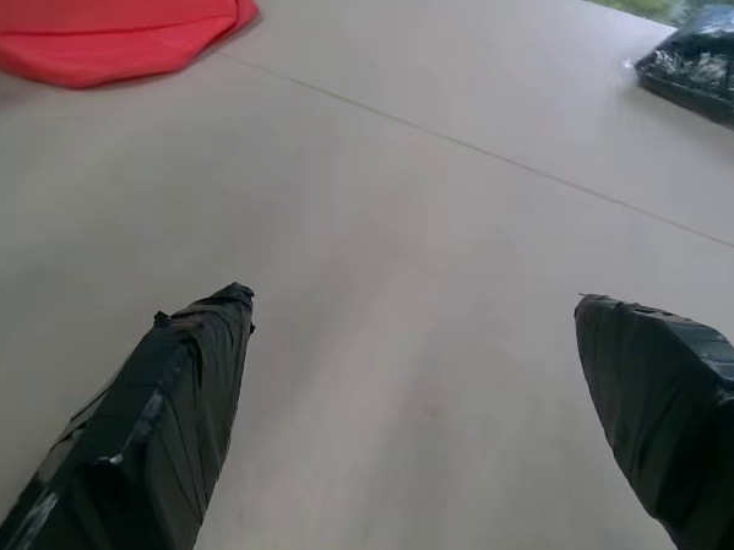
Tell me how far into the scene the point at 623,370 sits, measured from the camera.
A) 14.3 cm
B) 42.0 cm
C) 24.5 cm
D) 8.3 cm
D) 8.3 cm
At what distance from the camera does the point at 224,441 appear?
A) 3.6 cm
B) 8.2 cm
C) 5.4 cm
B) 8.2 cm
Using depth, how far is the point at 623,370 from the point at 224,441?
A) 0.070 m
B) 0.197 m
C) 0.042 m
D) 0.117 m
A) 0.070 m
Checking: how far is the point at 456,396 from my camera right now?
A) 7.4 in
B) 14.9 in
A) 7.4 in
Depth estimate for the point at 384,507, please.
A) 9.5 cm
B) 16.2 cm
B) 16.2 cm
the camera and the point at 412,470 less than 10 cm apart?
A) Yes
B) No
B) No
